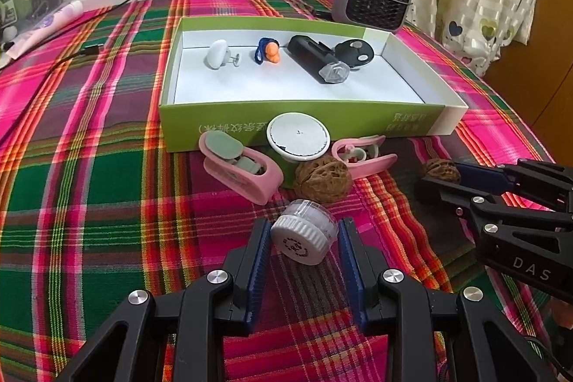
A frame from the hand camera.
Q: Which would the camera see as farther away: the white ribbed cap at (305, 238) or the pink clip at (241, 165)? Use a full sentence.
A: Of the white ribbed cap at (305, 238) and the pink clip at (241, 165), the one sitting further away is the pink clip.
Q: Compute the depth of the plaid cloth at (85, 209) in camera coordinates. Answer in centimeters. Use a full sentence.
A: From the lens, the plaid cloth at (85, 209) is about 11.3 centimeters away.
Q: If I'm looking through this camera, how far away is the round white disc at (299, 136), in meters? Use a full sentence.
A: From where the picture was taken, the round white disc at (299, 136) is about 0.141 meters away.
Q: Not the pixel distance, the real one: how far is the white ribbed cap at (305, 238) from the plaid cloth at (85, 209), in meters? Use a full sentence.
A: A string stretched from the white ribbed cap at (305, 238) to the plaid cloth at (85, 209) would measure 0.124 meters.
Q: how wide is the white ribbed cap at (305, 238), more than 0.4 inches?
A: Yes.
